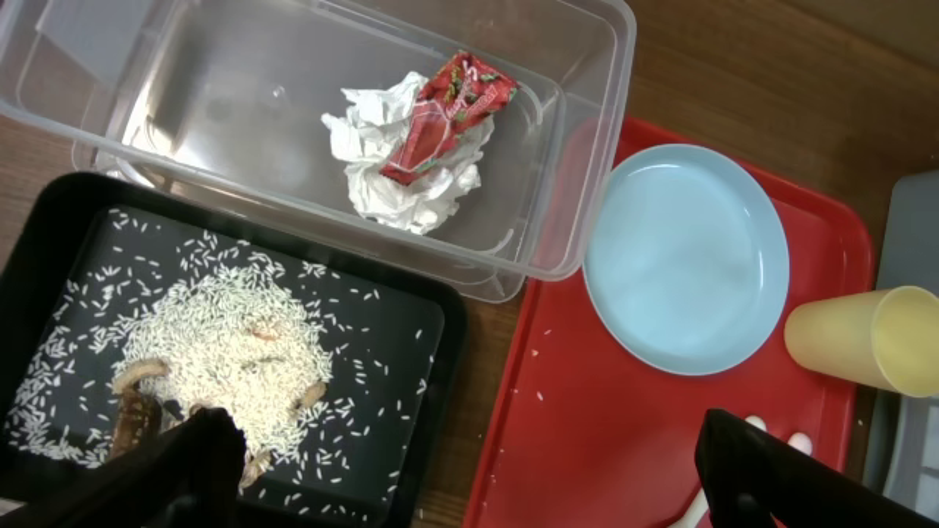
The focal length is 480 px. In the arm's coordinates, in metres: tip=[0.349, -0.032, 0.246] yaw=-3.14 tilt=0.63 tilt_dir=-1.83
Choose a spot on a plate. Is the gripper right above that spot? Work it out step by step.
Plate: pixel (685, 264)
Spot straight below the gripper: (401, 363)
Offset right in the image ≈ 0.231 m
Offset up in the image ≈ 0.081 m
Image right, in the arm's axes = (cos(yaw), sin(yaw)) = (cos(-3.14), sin(-3.14)) = (-1.000, -0.002)
Image up, in the arm's axes = (-sin(yaw), cos(yaw)) = (0.002, -1.000)
Move = offset right × image right + offset up × image up = 0.231 × (-1.000, -0.002) + 0.081 × (0.002, -1.000) = (-0.231, -0.081) m
New position = tip + move = (0.349, -0.032) + (-0.231, -0.081) = (0.118, -0.113) m
Length of the move = √((-0.231)² + (-0.081)²) = 0.245 m
Lined up (within 0.02 m)? 0.245 ≥ 0.02, so no
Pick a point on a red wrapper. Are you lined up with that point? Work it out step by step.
Red wrapper: pixel (471, 90)
Spot straight below the gripper: (401, 363)
Offset right in the image ≈ 0.043 m
Offset up in the image ≈ 0.201 m
Image right, in the arm's axes = (cos(yaw), sin(yaw)) = (cos(-3.14), sin(-3.14)) = (-1.000, -0.002)
Image up, in the arm's axes = (-sin(yaw), cos(yaw)) = (0.002, -1.000)
Move = offset right × image right + offset up × image up = 0.043 × (-1.000, -0.002) + 0.201 × (0.002, -1.000) = (-0.043, -0.201) m
New position = tip + move = (0.349, -0.032) + (-0.043, -0.201) = (0.306, -0.233) m
Length of the move = √((-0.043)² + (-0.201)²) = 0.206 m
Lined up (within 0.02 m)? 0.206 ≥ 0.02, so no
